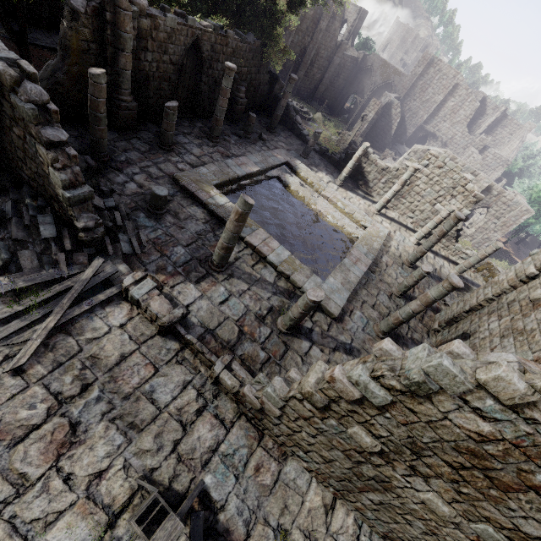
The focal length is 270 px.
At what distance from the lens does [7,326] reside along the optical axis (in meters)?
6.41

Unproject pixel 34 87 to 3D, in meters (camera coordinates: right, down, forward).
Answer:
(-5.45, -4.22, 6.23)

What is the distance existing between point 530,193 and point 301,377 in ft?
140

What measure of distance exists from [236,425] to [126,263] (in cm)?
601

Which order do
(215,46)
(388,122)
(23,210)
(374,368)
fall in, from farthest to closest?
1. (388,122)
2. (215,46)
3. (23,210)
4. (374,368)

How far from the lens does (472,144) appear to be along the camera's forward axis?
41406 millimetres

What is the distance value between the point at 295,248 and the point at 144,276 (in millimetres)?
7649

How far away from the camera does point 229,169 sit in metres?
14.4

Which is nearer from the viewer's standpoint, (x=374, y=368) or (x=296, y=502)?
(x=374, y=368)

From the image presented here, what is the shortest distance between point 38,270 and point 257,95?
792 inches

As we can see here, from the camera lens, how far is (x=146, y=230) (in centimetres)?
1003

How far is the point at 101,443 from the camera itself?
19.5 ft

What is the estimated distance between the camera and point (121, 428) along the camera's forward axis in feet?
20.5

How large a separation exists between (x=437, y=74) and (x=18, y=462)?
5592 centimetres

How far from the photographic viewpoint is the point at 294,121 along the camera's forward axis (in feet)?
73.9

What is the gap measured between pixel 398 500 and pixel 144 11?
18335mm

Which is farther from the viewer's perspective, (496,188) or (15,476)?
(496,188)

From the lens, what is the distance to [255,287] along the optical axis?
10.6 meters

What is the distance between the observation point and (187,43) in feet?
44.7

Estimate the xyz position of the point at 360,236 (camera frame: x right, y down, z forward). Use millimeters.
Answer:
(5757, -2189, 17297)

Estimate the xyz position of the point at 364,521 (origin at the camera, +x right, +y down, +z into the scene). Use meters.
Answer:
(2.46, 6.56, 7.05)

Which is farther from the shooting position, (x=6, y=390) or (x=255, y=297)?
(x=255, y=297)

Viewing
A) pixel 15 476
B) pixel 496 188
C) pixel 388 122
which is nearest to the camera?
pixel 15 476
